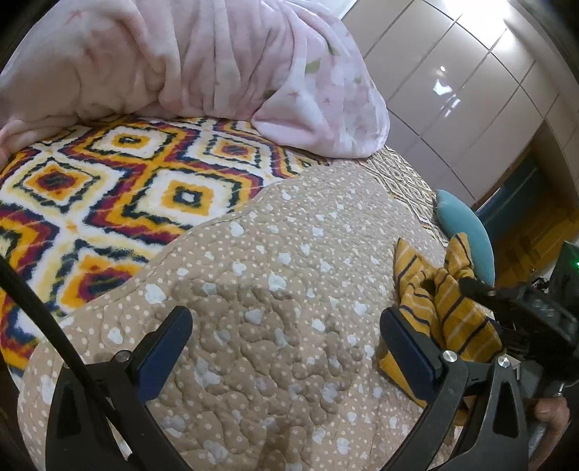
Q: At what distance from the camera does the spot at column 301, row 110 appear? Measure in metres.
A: Roughly 0.316 m.
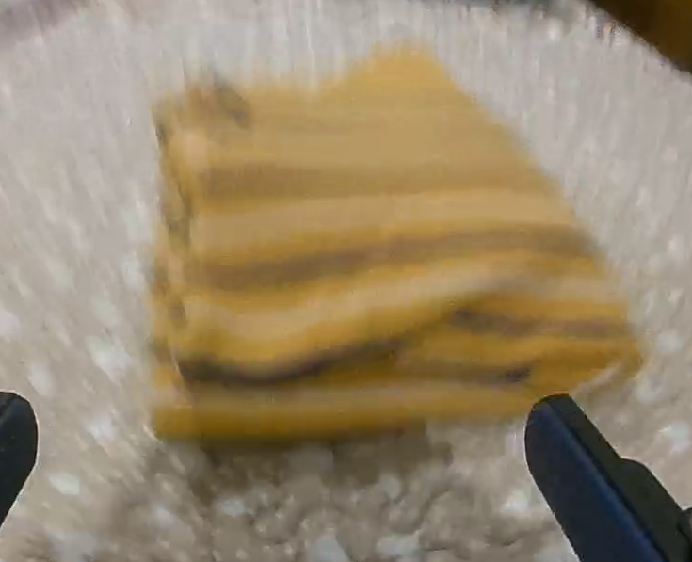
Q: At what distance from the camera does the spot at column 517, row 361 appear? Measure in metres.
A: Roughly 0.230 m.
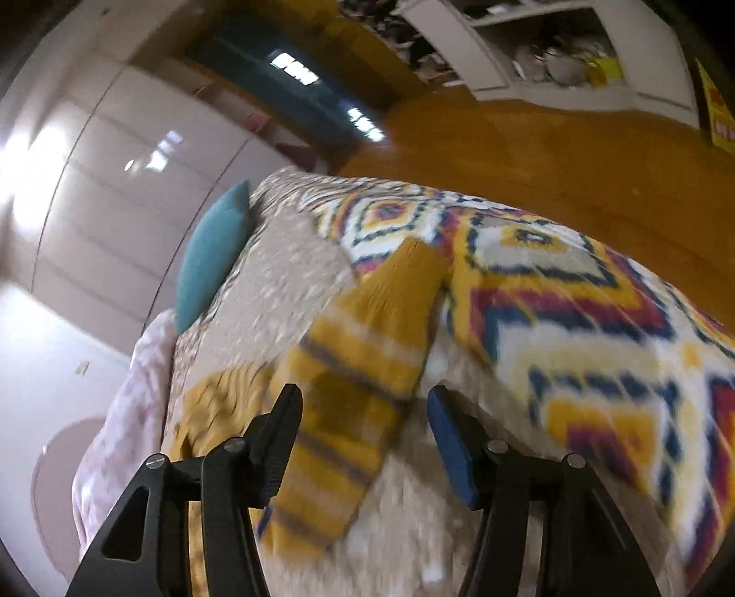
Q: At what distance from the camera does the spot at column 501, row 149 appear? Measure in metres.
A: Roughly 0.860 m.
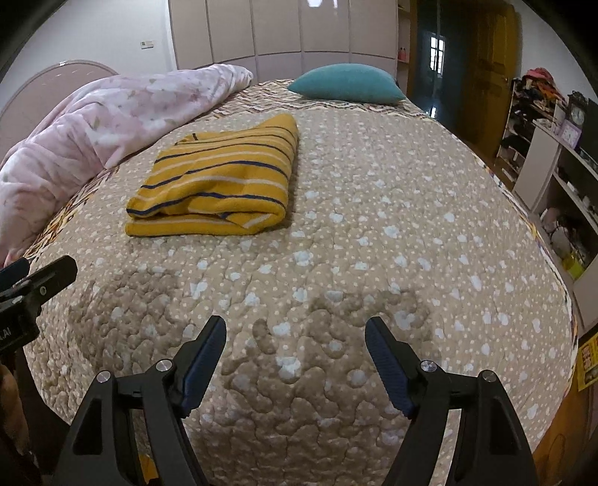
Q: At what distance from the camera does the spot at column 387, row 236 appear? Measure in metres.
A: Roughly 0.219 m.
